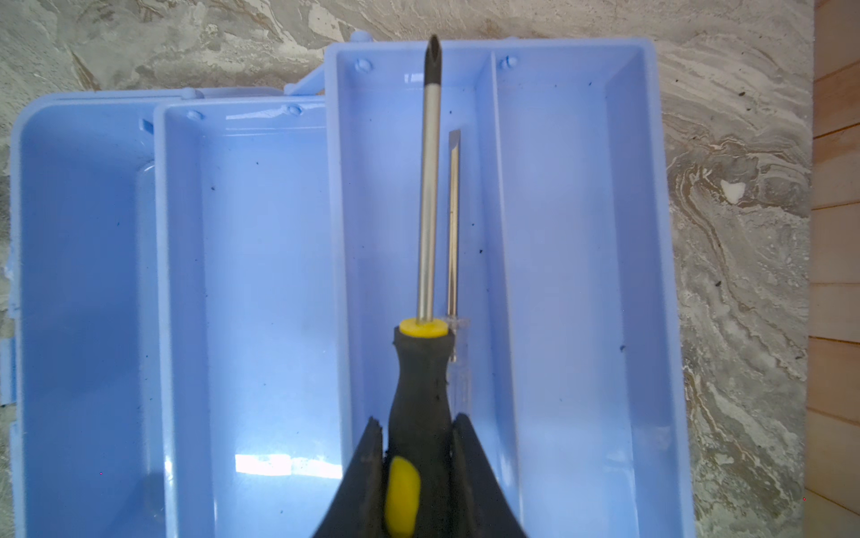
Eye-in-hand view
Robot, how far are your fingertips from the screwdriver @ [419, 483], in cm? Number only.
2.2
